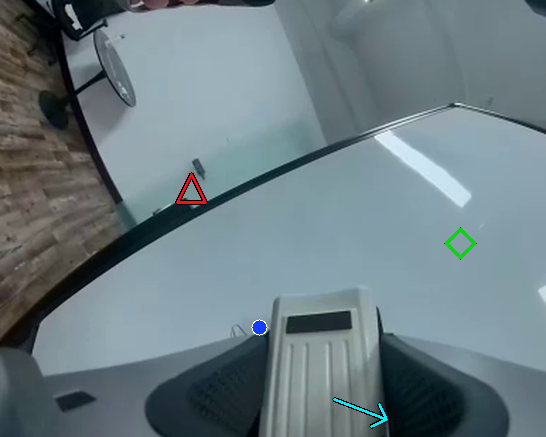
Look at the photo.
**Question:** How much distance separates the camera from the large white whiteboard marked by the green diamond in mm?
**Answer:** 118 millimetres.

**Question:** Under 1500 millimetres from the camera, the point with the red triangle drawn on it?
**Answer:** No.

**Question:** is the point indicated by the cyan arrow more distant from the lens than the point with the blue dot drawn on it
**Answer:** No.

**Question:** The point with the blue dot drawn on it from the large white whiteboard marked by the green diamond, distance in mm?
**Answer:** 155 millimetres.

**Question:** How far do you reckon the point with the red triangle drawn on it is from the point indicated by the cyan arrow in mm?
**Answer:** 2331 millimetres.

